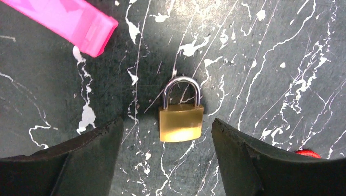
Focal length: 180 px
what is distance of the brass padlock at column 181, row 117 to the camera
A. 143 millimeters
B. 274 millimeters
A
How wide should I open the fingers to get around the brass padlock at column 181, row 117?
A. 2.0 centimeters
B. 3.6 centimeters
B
